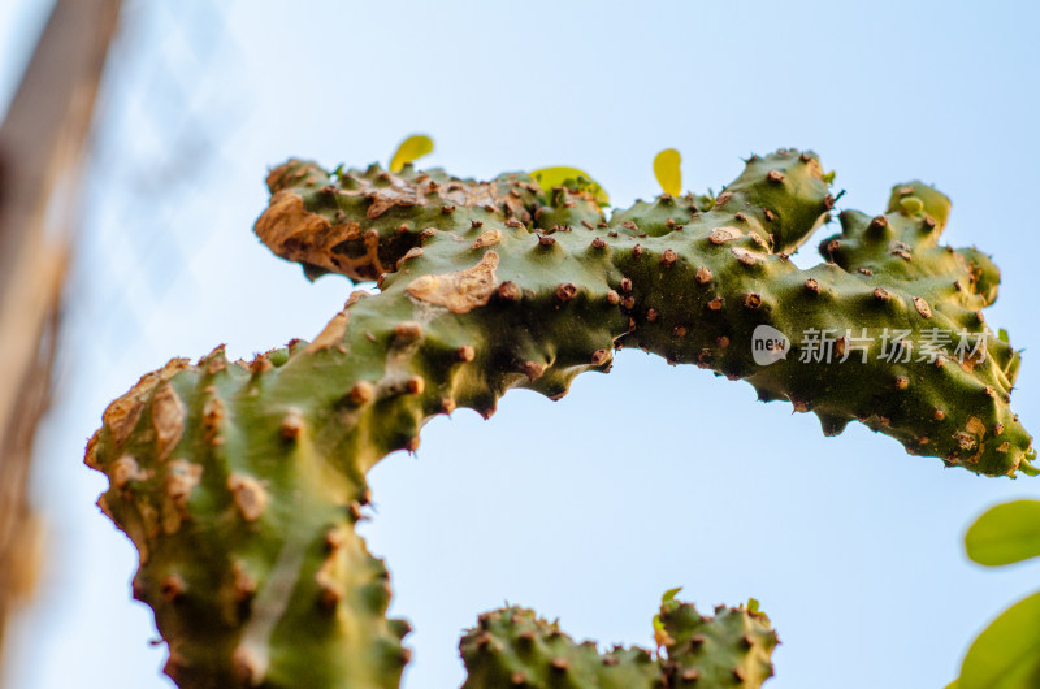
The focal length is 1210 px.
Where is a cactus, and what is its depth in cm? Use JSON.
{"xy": [490, 332], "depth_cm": 38.5}
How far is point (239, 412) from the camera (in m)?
0.348
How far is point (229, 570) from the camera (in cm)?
32.0
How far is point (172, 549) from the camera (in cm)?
32.9
